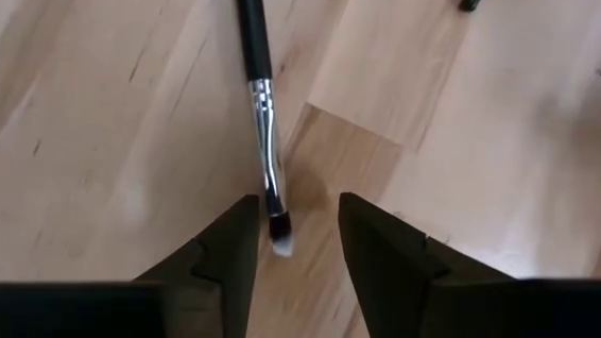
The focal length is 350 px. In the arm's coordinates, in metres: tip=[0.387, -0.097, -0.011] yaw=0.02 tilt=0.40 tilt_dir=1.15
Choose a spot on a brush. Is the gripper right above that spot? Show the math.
Brush: pixel (265, 136)
Spot straight below the gripper: (304, 205)
Gap right in the image ~ -0.014 m
Gap up in the image ~ 0.021 m
Image right, in the arm's axes = (cos(yaw), sin(yaw)) = (cos(0.02), sin(0.02)) = (1.000, 0.020)
Image up, in the arm's axes = (-sin(yaw), cos(yaw)) = (-0.020, 1.000)
Move = gap right * image right + gap up * image up = -0.014 * (1.000, 0.020) + 0.021 * (-0.020, 1.000) = (-0.014, 0.021) m
New position = tip + move = (0.387, -0.097) + (-0.014, 0.021) = (0.373, -0.076) m
Distance to move = sqrt((-0.014)**2 + 0.021**2) = 0.025 m
Lined up (within 0.02 m)? 0.025 >= 0.02, so no
